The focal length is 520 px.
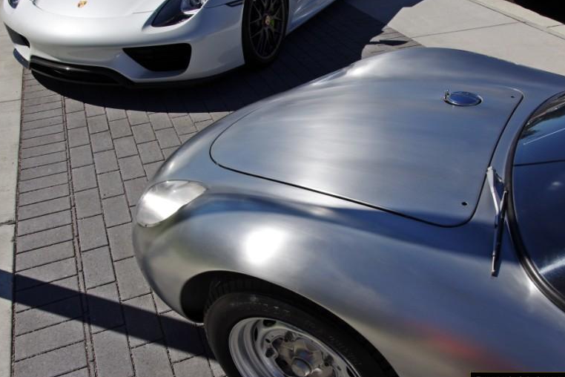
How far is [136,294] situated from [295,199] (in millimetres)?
1271

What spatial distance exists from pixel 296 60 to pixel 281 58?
16 centimetres

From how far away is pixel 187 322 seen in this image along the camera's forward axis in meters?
2.45

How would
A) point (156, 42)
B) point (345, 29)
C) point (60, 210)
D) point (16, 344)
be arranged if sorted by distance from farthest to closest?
point (345, 29) > point (156, 42) > point (60, 210) > point (16, 344)

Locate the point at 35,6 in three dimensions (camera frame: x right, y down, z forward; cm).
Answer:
(-200, -147, 423)

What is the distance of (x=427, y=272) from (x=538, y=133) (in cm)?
78

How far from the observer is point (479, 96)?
2.22 meters

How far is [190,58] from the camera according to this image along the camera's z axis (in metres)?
4.01

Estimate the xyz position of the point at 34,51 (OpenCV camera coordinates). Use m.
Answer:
(-2.00, -1.10, 4.21)

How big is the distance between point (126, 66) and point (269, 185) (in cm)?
259

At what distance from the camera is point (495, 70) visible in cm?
258

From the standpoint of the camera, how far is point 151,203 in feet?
6.82

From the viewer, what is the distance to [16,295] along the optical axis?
2.66 meters

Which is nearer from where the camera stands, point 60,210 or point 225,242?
point 225,242

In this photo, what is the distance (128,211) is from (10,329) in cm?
95

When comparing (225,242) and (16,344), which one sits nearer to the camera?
(225,242)

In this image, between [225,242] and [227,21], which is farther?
[227,21]

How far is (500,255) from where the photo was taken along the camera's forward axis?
4.70 feet

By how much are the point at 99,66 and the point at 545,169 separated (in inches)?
133

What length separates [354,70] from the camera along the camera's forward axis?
2806 millimetres

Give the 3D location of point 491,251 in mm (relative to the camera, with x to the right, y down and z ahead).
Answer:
(590, 179, 1442)

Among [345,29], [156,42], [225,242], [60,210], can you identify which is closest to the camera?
[225,242]

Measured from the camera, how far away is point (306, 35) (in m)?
5.51
